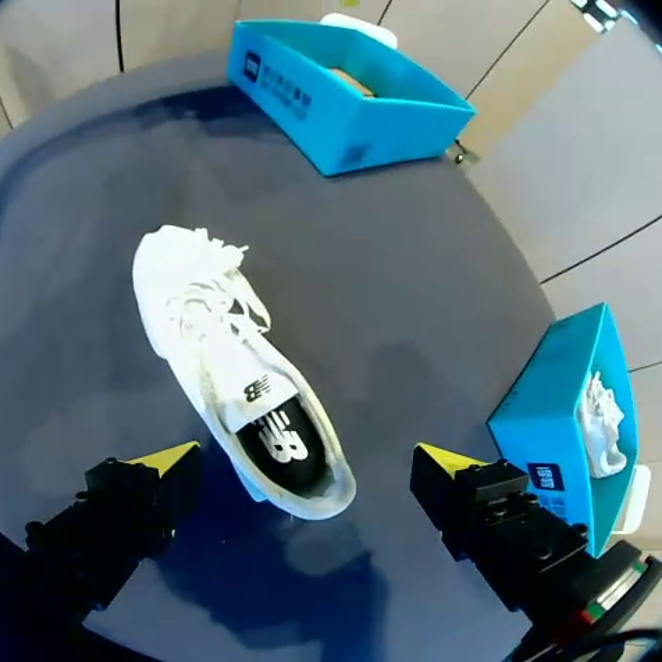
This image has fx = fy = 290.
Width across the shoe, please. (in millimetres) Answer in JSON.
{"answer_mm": 70}
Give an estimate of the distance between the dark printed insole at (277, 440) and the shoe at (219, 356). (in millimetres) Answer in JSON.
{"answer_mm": 92}
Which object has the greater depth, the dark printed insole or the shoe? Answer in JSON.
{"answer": "dark printed insole"}
